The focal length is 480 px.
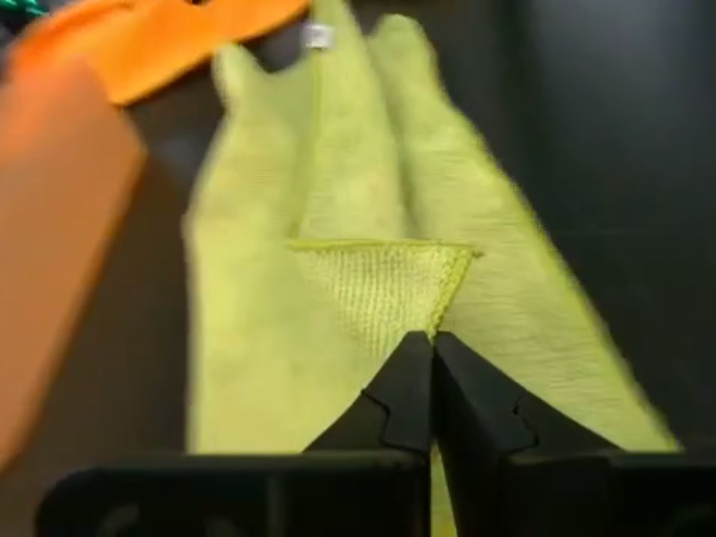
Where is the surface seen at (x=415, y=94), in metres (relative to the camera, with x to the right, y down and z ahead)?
(0.031, -0.091, 0.253)

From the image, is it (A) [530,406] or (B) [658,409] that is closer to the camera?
(A) [530,406]

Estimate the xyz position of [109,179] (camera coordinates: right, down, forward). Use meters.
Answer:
(-0.161, -0.058, 0.323)

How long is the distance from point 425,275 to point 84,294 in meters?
0.212

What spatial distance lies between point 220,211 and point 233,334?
0.070 metres

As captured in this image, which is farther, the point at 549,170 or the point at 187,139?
the point at 187,139

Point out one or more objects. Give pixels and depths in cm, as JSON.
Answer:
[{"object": "green towel", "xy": [387, 291], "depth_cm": 15.4}]

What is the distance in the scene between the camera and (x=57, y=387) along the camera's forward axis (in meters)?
0.235

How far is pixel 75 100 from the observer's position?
31.3cm

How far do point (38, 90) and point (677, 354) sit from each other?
0.386 m

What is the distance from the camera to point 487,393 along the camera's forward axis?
74mm

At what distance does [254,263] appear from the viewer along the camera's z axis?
0.206 meters

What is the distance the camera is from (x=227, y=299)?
20.1 cm

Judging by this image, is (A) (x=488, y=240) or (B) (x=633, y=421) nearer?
(B) (x=633, y=421)

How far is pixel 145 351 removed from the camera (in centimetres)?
22.8

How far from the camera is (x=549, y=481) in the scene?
4.5 cm

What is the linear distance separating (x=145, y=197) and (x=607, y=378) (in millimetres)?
284

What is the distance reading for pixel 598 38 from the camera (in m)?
0.251
